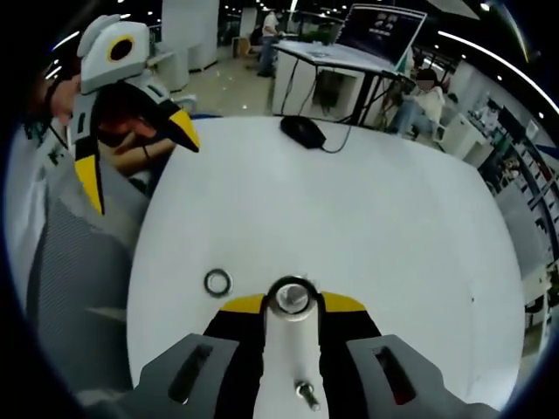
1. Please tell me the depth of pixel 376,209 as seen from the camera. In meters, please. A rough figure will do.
approx. 0.29 meters
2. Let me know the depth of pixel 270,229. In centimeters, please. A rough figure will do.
approx. 25 centimeters
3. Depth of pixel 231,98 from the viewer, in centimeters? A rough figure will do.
approx. 215 centimeters
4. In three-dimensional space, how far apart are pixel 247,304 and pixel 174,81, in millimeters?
approx. 3667 millimeters
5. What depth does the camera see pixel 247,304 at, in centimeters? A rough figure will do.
approx. 9 centimeters
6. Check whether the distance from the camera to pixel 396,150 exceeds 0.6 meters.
no
